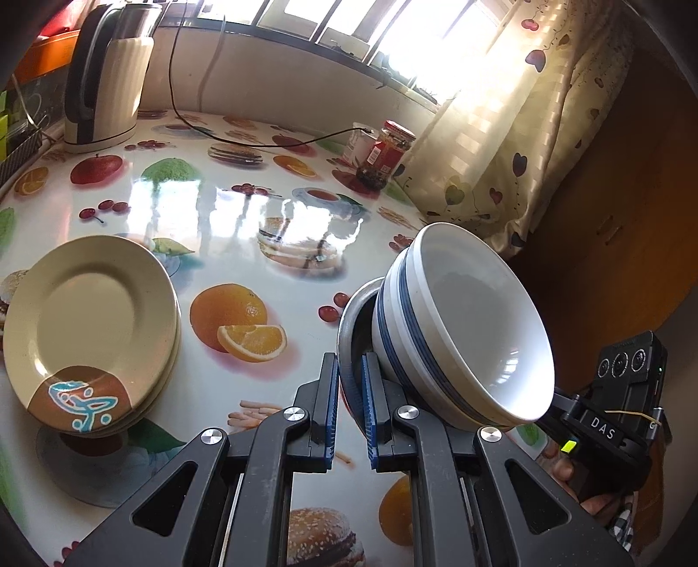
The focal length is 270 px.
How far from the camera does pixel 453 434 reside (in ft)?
0.227

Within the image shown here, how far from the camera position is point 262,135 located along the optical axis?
0.452 meters

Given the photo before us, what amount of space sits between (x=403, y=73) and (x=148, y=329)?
77.6 cm

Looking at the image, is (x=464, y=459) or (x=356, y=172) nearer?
(x=464, y=459)

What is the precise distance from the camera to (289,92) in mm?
470

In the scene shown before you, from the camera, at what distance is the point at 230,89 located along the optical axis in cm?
41.6

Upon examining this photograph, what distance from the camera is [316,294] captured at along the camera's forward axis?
25.5 cm

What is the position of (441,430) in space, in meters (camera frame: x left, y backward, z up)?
(-0.028, -0.068, -0.040)

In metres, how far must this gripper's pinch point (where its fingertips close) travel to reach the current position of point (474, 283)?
0.092

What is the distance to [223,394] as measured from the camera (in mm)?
158

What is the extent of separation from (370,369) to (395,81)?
702mm

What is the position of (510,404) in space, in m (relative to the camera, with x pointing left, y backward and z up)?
(-0.087, -0.115, -0.060)

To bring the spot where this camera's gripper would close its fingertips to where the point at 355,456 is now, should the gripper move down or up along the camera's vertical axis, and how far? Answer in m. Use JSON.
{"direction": "down", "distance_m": 0.086}

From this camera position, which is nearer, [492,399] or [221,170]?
[492,399]

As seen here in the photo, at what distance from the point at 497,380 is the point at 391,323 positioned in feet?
0.300

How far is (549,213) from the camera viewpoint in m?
0.796

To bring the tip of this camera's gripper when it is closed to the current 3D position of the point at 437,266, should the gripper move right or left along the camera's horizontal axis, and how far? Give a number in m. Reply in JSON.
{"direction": "right", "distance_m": 0.051}

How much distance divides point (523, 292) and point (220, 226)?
276mm

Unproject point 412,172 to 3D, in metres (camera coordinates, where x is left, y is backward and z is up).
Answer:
(-0.166, -0.620, 0.305)

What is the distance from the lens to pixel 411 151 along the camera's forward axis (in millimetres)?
601

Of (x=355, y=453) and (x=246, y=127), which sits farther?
(x=246, y=127)

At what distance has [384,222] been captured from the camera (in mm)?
423

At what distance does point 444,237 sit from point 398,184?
516 mm

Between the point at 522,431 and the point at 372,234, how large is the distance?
352 millimetres

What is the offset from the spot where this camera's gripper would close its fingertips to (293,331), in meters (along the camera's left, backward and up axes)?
(0.044, -0.087, 0.002)

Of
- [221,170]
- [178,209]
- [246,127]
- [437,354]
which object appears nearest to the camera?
[437,354]

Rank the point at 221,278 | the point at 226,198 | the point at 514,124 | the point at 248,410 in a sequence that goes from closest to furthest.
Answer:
the point at 248,410
the point at 221,278
the point at 226,198
the point at 514,124
